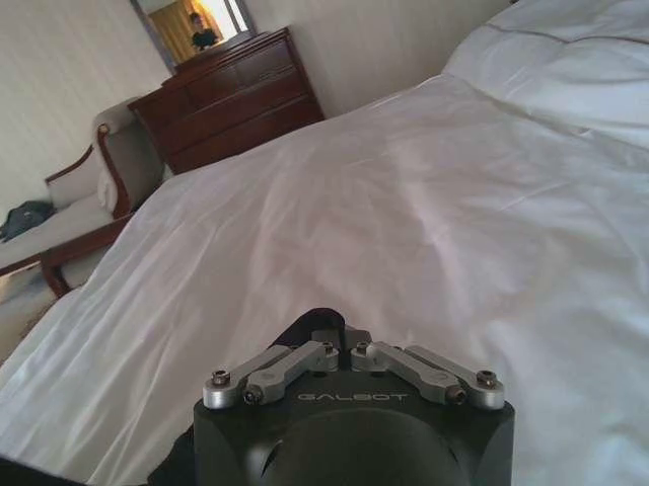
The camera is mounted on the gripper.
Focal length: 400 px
(1) Quick one: depth of pixel (18,52)?
Solution: 275.9 centimeters
(2) Quick one: depth of pixel (85,334)?
Solution: 68.9 centimeters
(3) Quick one: depth of pixel (580,464)?
Solution: 25.8 centimeters
(4) Quick one: depth of pixel (162,229)?
Solution: 95.0 centimeters
(5) Quick one: depth of pixel (521,261)?
Solution: 40.2 centimeters
(6) Quick one: depth of pixel (147,187)?
Solution: 283.3 centimeters
